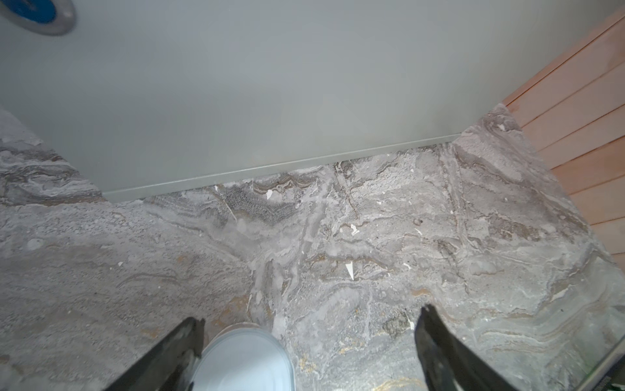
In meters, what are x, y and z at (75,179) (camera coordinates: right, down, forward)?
(-0.235, -0.022, 0.223)

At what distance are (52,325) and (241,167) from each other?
20.0 cm

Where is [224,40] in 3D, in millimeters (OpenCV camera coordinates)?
(-47, -88, 128)

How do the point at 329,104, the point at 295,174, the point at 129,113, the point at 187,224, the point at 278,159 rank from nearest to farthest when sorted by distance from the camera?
the point at 129,113
the point at 329,104
the point at 187,224
the point at 278,159
the point at 295,174

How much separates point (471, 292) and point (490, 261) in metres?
0.068

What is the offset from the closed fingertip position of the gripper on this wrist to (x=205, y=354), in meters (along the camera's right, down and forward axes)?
(-0.067, 0.046, 0.054)

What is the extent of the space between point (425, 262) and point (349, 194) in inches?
5.28

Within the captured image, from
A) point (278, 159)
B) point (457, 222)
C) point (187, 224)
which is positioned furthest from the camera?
point (457, 222)

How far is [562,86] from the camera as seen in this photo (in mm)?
500

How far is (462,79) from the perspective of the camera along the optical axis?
0.812 feet

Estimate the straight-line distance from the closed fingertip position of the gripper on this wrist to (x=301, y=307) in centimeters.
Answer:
15.1

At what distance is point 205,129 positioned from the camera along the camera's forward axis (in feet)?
0.596

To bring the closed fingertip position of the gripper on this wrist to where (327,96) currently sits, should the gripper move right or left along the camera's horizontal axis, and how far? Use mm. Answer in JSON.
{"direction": "right", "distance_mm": 20}

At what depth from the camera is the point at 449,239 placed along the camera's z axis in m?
0.325

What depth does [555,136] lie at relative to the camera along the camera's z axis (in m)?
0.520

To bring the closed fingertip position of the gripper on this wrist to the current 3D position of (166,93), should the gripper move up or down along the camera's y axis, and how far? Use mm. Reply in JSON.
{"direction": "up", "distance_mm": 117}

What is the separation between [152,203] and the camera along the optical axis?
0.234 m

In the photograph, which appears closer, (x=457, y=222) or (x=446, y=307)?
(x=446, y=307)

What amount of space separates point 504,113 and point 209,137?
0.661 metres

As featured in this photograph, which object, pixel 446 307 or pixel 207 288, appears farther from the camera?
pixel 446 307

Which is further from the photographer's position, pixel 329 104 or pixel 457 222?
pixel 457 222

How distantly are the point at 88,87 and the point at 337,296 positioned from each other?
10.19 inches

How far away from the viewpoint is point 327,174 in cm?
30.9

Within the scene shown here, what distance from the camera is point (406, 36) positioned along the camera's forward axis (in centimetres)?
17.0

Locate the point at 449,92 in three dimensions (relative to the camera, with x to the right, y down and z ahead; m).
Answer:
(0.172, -0.122, 0.263)

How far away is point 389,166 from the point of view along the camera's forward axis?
0.349 metres

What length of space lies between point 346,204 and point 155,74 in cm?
23.5
